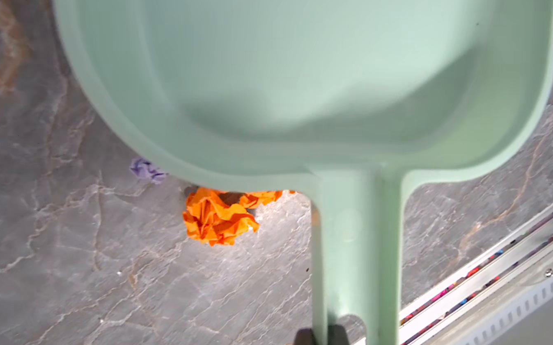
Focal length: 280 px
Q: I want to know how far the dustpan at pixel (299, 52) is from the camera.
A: About 10.1 cm.
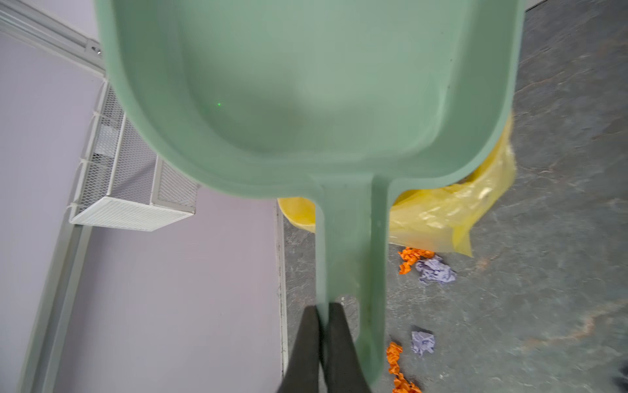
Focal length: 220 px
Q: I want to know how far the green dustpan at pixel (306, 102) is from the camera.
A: About 10.9 cm.
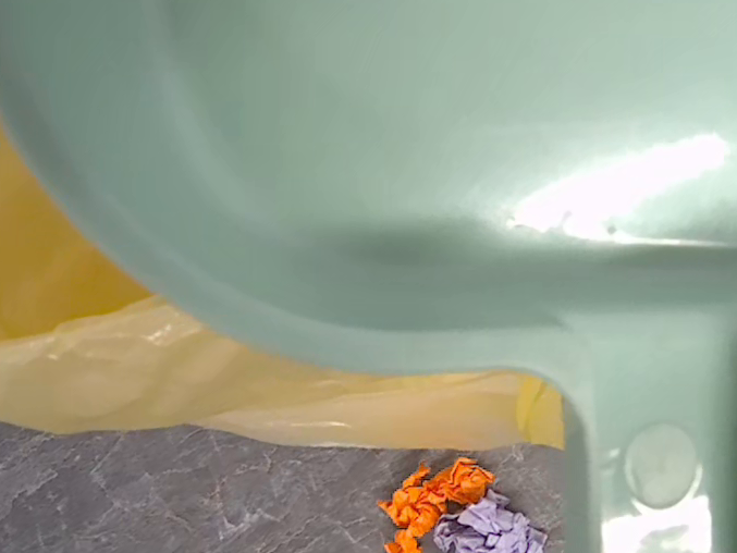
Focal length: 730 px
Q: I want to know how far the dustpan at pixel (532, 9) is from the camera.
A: About 10.2 cm.
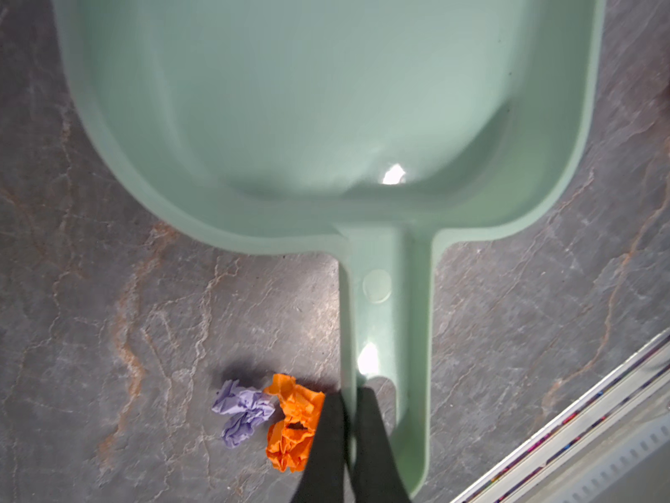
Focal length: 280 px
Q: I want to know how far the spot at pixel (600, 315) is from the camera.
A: About 19.4 cm.
